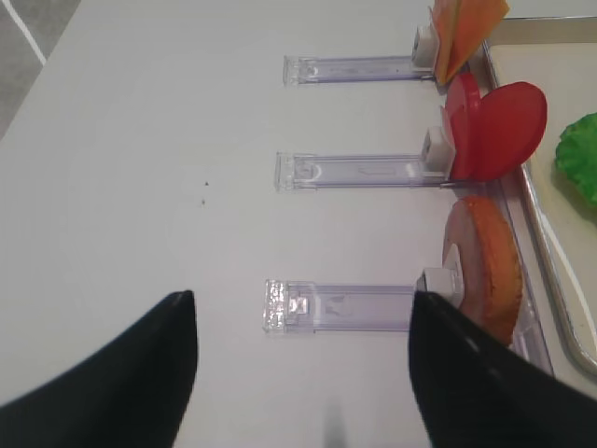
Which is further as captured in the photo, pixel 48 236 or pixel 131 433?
pixel 48 236

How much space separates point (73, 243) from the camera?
14.86 inches

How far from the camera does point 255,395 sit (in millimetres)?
300

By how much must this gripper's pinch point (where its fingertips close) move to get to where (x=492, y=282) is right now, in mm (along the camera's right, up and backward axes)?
(99, -13, -117)

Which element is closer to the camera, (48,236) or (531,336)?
(531,336)

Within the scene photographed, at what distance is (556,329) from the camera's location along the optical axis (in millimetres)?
314

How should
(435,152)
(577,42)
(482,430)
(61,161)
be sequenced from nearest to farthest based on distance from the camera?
(482,430) < (435,152) < (61,161) < (577,42)

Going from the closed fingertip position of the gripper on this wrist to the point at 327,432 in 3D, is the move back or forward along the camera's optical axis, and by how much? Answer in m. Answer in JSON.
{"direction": "forward", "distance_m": 0.165}

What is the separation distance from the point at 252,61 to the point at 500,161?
28.6 cm

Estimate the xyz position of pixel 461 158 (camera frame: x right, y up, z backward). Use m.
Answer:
(0.123, 0.034, -0.347)

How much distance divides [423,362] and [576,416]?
4.3 cm

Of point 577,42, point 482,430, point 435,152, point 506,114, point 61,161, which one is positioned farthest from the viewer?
point 577,42

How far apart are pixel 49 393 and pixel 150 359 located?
0.02 m

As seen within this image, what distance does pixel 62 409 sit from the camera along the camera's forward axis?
6.8 centimetres

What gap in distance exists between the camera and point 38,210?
0.40 meters

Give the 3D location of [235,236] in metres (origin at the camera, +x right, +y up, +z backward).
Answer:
(-0.052, -0.027, -0.371)

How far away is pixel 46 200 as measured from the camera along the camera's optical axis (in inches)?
15.99

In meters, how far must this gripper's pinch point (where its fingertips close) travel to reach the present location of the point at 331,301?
0.22

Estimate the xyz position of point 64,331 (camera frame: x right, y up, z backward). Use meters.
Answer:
(-0.170, -0.093, -0.333)

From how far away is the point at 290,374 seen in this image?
30.6 centimetres

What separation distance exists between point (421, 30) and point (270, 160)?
0.19 meters

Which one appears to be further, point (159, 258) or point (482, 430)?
point (159, 258)

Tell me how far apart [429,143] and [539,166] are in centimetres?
10.5

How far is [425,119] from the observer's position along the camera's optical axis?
435 mm

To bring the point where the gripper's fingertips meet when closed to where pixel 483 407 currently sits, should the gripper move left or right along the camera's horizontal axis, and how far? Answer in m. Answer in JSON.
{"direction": "right", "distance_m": 0.029}

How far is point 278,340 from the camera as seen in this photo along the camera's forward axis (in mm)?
320

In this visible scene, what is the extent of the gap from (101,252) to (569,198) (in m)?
0.38
